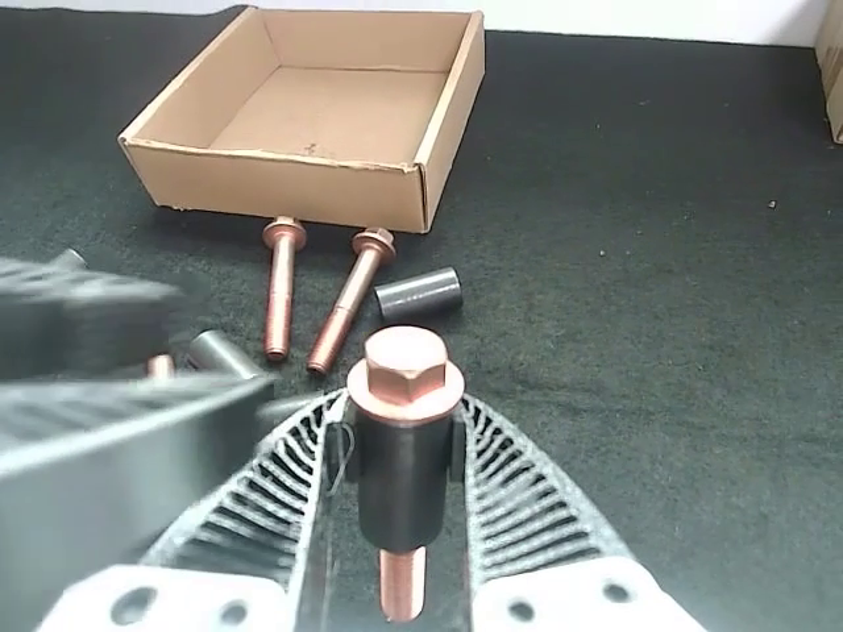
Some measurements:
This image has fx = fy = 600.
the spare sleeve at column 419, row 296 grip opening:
1.9 cm.
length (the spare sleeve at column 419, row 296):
3.6 cm.
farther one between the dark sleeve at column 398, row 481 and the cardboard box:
The cardboard box.
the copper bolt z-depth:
10.9 cm.
